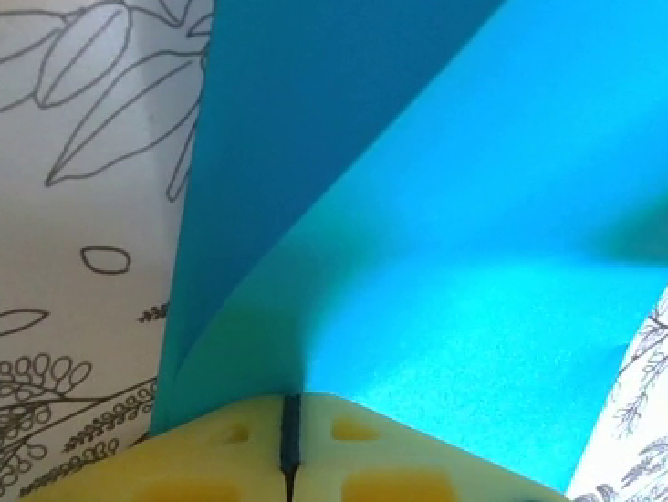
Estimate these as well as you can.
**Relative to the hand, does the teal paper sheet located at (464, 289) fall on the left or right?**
Right.

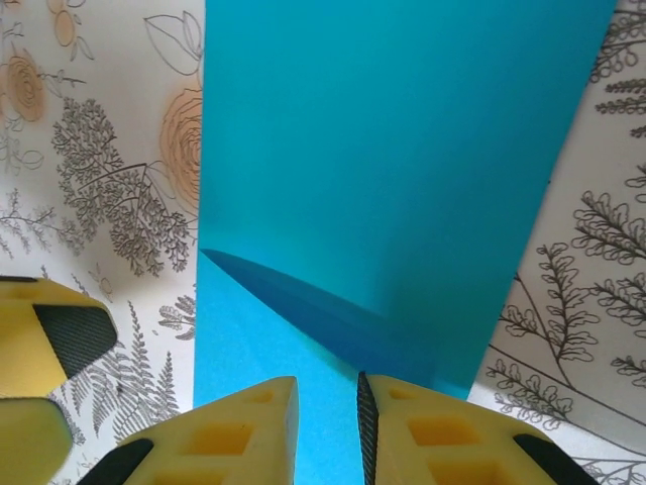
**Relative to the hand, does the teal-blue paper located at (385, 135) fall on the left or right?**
Right.

